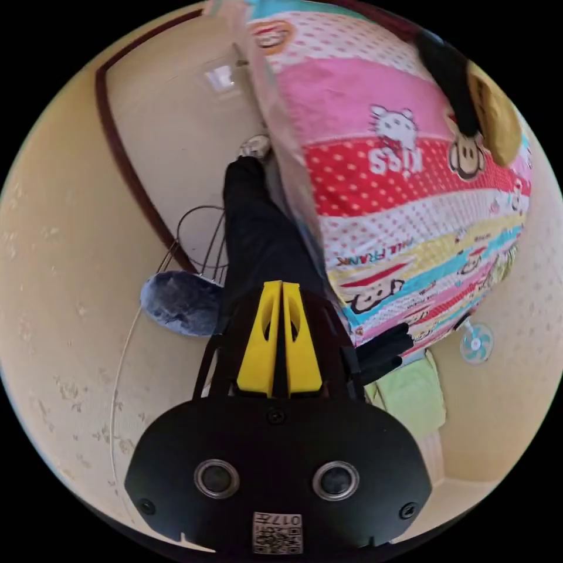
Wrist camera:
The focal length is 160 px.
Question: Out of the spot at pixel column 374, row 282 and the spot at pixel column 381, row 194, which is closer in?
Answer: the spot at pixel column 381, row 194

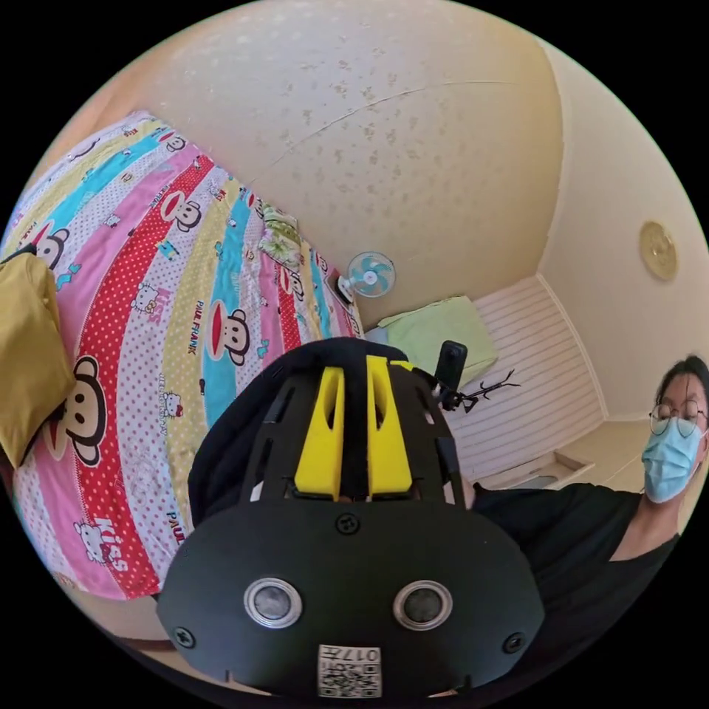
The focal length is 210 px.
Question: Out of the spot at pixel column 425, row 201 and the spot at pixel column 481, row 346, which is closer in?
Answer: the spot at pixel column 425, row 201

